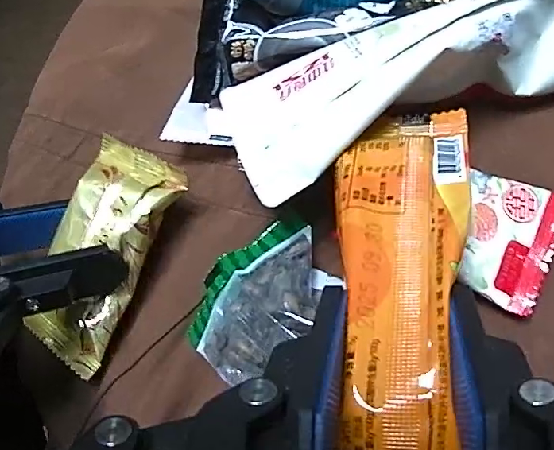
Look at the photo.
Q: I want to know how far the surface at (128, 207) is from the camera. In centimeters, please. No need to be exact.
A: 18 centimeters
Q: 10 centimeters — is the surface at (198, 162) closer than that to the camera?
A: no
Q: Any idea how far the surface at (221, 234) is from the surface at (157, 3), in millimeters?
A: 191 millimeters
